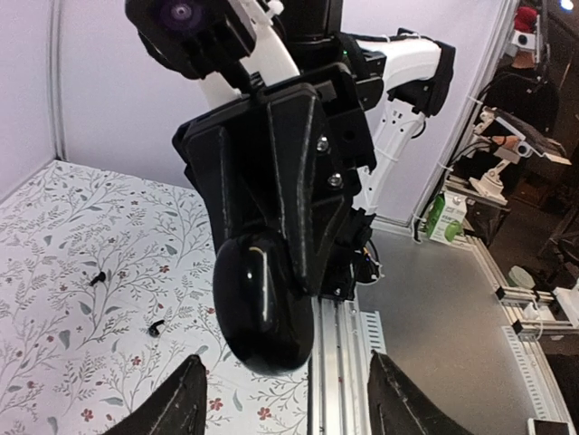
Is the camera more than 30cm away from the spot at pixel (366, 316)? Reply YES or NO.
YES
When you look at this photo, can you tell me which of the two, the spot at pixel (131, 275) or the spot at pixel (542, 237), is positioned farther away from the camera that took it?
the spot at pixel (542, 237)
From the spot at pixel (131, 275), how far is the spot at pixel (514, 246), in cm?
337.2cm
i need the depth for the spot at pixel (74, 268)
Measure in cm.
43.9cm
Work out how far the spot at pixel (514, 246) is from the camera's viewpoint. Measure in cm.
258.7cm
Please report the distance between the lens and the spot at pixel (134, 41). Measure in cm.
57.0cm
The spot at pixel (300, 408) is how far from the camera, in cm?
35.7cm
